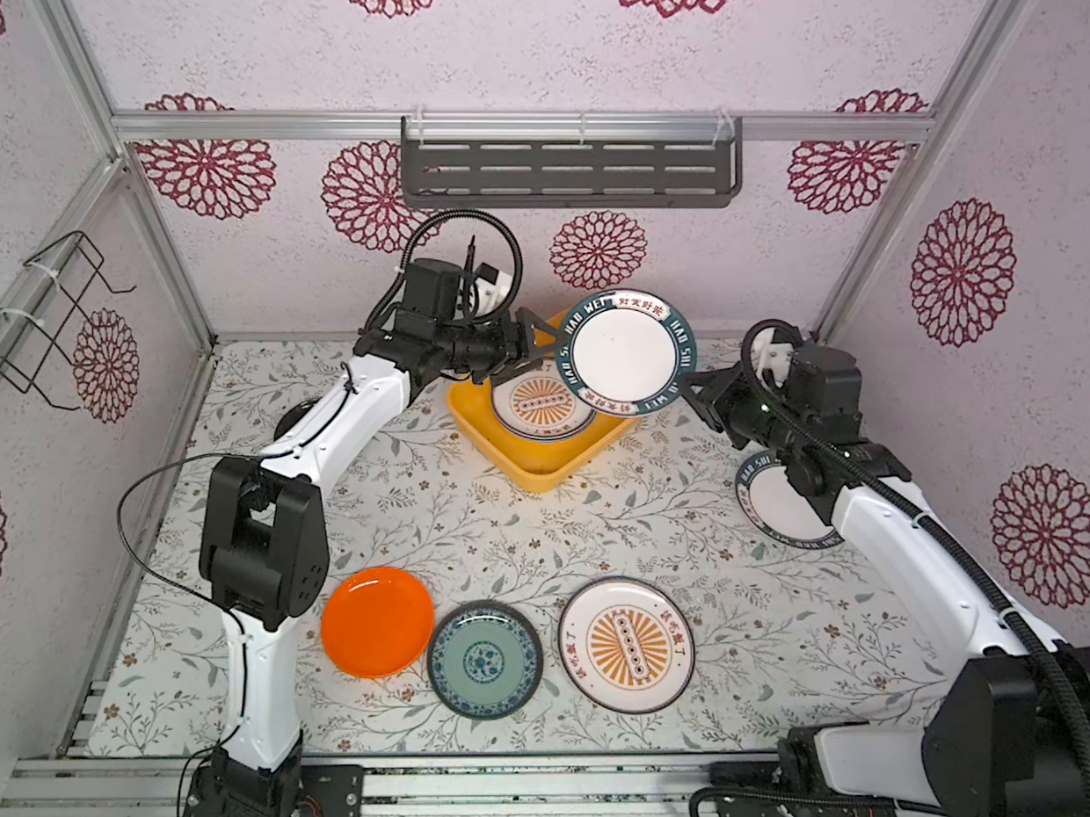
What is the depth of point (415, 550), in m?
0.967
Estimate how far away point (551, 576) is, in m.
0.938
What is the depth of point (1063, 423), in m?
0.782
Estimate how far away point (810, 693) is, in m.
0.838
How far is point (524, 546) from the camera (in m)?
0.971
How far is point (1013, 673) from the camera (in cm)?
41.5
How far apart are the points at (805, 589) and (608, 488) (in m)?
0.309
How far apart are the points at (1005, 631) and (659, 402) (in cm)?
42.8
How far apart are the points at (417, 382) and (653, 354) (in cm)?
33.8
